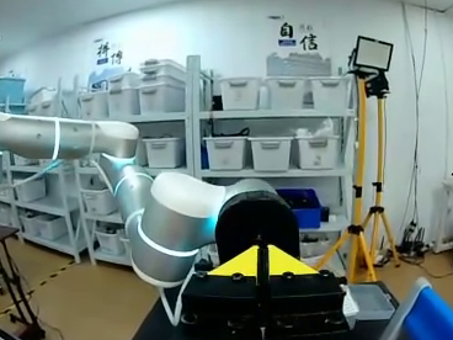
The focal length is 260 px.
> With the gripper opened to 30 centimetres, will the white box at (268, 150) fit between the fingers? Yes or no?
yes
